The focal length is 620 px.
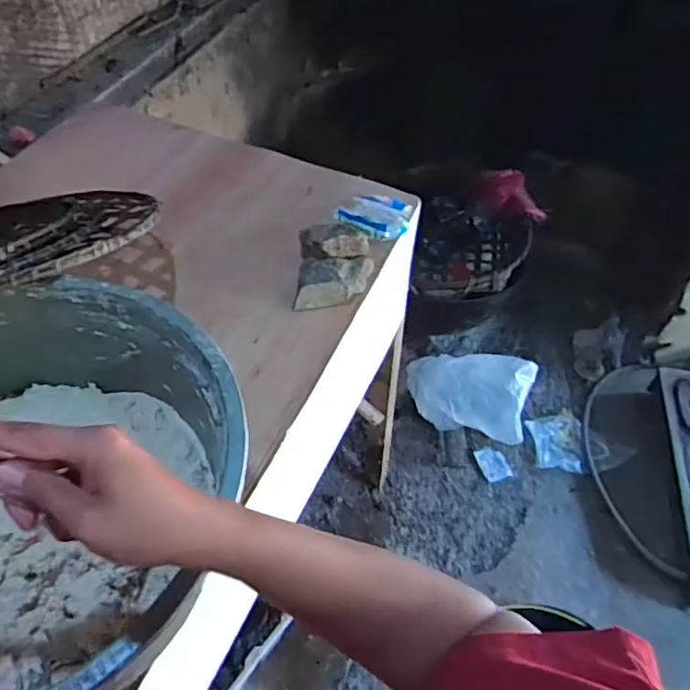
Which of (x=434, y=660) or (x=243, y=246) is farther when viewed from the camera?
(x=243, y=246)

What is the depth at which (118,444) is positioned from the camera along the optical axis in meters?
0.33

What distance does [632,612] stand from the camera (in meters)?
1.45

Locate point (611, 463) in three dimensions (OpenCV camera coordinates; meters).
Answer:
(0.736, 0.335, 1.760)

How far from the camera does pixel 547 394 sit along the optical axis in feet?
6.48

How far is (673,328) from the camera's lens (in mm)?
1896

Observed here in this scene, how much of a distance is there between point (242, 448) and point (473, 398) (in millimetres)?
1342

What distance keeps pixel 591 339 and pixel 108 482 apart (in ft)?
6.55

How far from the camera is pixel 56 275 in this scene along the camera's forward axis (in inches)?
24.12

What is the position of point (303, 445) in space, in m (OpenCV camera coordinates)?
(-0.072, 0.169, 1.031)

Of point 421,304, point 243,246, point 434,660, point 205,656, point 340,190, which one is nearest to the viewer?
point 434,660

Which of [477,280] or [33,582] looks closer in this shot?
[33,582]

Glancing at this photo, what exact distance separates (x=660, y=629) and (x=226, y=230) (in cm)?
129.1

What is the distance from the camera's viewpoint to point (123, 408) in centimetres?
63.6

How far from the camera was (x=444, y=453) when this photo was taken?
178.0 cm

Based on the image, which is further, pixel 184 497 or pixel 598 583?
pixel 598 583

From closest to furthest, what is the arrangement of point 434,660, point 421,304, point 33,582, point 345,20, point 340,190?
point 434,660
point 33,582
point 340,190
point 421,304
point 345,20

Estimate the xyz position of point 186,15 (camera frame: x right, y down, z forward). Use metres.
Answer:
(-0.404, -0.831, 1.599)

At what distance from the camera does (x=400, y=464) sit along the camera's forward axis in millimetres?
1747

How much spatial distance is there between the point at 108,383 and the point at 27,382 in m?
0.09

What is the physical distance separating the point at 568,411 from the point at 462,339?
0.43m

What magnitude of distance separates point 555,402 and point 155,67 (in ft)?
4.76

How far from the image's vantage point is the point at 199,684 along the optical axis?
0.75m
